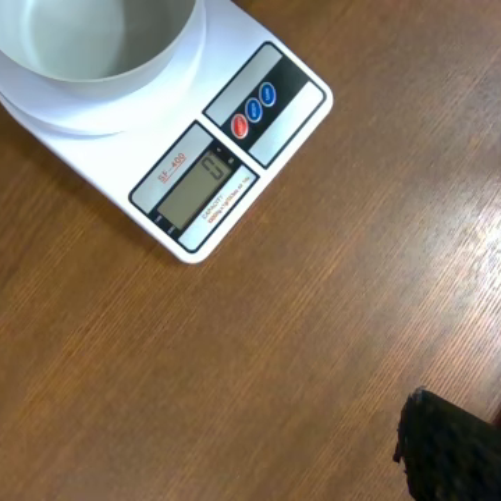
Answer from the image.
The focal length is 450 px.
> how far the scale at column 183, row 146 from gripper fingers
around 21.7cm
